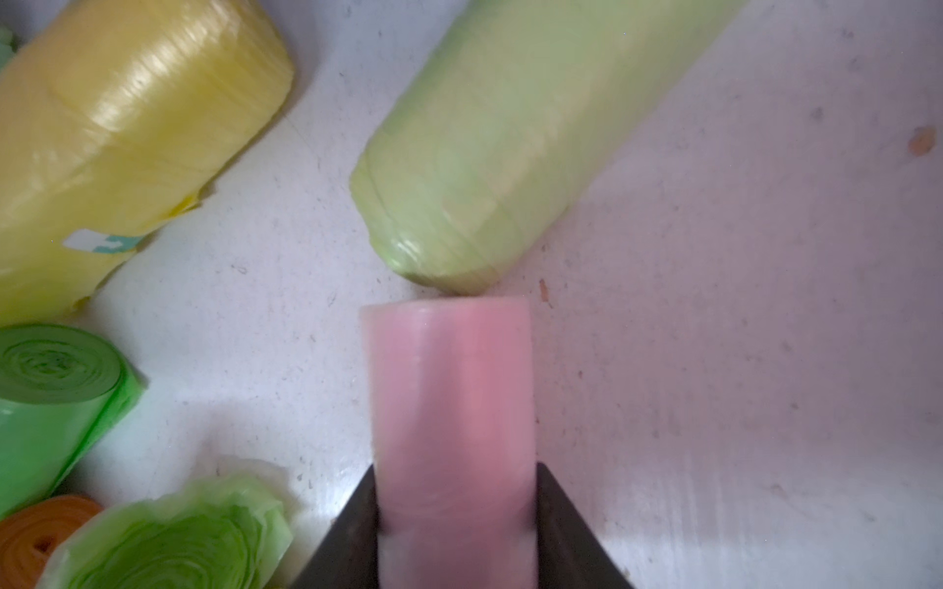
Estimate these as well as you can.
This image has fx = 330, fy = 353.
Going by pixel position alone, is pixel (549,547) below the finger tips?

yes

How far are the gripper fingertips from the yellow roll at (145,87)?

14.2 centimeters

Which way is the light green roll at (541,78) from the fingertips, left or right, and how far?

1.9 centimeters to the right

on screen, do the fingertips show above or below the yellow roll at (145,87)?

below

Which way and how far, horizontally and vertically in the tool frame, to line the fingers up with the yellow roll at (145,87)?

9.3 centimeters to the left, then 9.6 centimeters up

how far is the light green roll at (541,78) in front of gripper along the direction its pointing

2.4 centimeters

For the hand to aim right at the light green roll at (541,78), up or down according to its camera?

up

